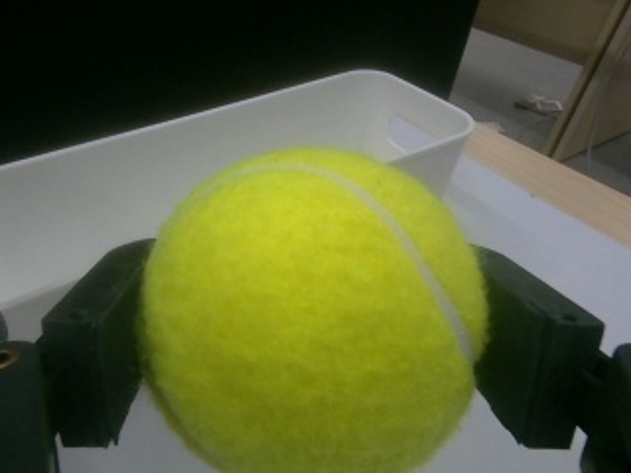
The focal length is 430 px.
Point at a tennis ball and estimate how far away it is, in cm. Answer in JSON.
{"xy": [312, 320], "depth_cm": 6.6}
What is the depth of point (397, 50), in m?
1.241
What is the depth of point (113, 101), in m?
1.024
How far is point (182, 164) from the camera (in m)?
0.259
